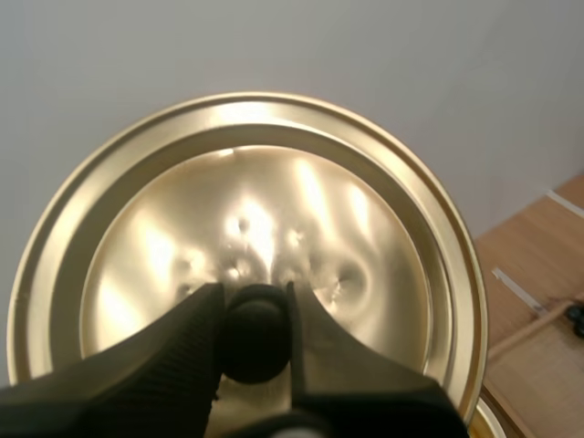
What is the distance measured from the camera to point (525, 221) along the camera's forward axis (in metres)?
0.446

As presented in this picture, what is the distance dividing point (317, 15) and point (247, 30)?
0.066 metres

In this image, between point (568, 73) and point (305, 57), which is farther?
point (568, 73)

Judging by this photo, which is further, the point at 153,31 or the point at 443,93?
the point at 443,93

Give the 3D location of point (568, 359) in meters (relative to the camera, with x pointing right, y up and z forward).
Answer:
(0.423, -0.221, 0.551)

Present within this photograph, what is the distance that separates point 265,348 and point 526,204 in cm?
44.1

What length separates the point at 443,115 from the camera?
0.373 m

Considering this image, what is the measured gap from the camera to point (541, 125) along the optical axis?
40.7cm

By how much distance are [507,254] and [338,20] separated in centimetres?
35.2

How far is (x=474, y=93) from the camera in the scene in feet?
1.225

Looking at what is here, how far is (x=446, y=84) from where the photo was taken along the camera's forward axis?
36.3 centimetres

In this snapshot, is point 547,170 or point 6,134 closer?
point 6,134

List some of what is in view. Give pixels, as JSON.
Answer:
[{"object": "lid", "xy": [274, 210]}]

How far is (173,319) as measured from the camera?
96 millimetres

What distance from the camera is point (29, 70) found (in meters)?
0.298

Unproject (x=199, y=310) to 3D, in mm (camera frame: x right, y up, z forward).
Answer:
(-29, -27, 104)

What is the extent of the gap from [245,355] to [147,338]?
0.040m

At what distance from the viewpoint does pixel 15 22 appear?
0.285m
